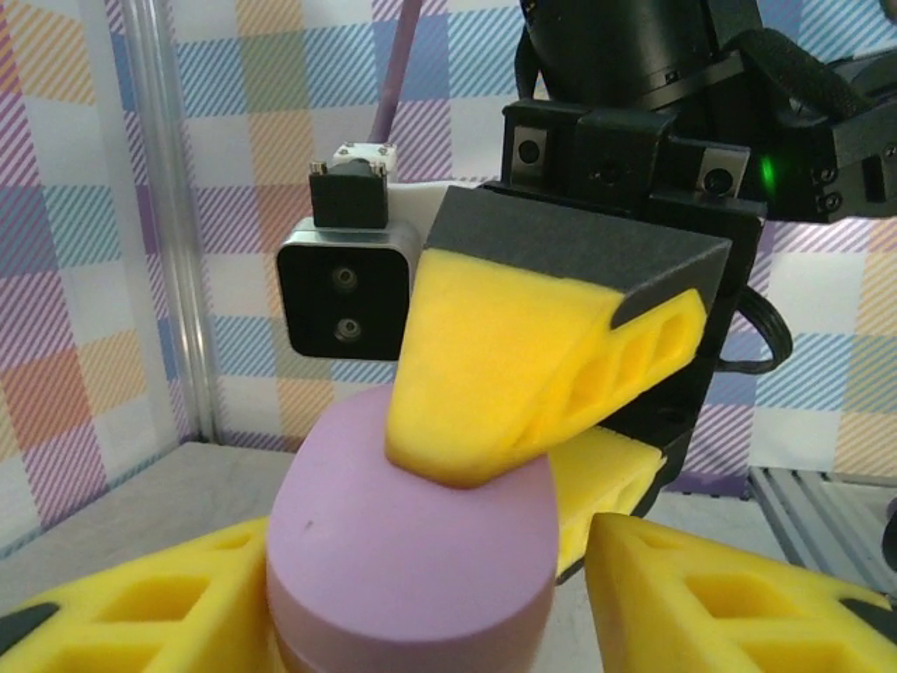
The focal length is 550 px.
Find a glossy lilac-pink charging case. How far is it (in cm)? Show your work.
Position in the image: (402, 574)
Endpoints: (269, 529), (557, 529)
Apparent size = 557 - 269 = 288 px
Real size ≈ 3.8 cm
Distance from the camera = focal length · real size / apparent size = 550 · 3.8 / 288 = 7.3 cm
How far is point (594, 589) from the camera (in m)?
0.087
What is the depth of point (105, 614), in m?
0.062
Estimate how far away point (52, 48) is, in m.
0.580
